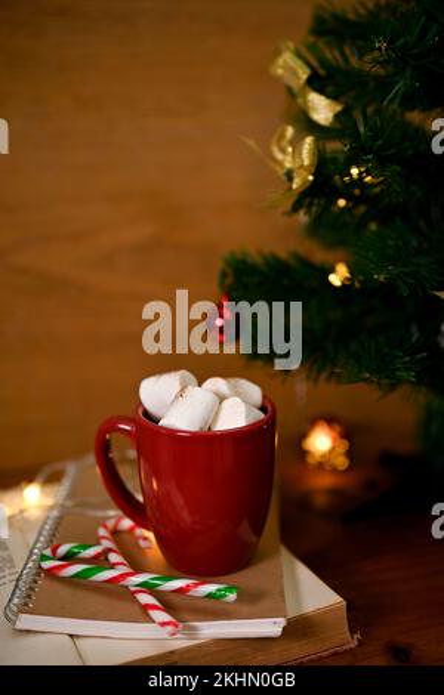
### For my lab report, what is the width of the red mug?
1: 120 mm
2: 207 mm
1: 120 mm

### Estimate the distance from the camera to the red and white striped candy cane near column 122, row 564.
1: 450 mm
2: 1633 mm
3: 1063 mm
4: 692 mm
4: 692 mm

### Estimate the actual length of the pile of marshmallows.
1: 125 mm
2: 77 mm
2: 77 mm

### Estimate the true distance between the pile of marshmallows near column 200, row 401 and the candy cane near column 126, row 575.
1: 1012 mm
2: 502 mm
3: 249 mm
4: 123 mm
4: 123 mm

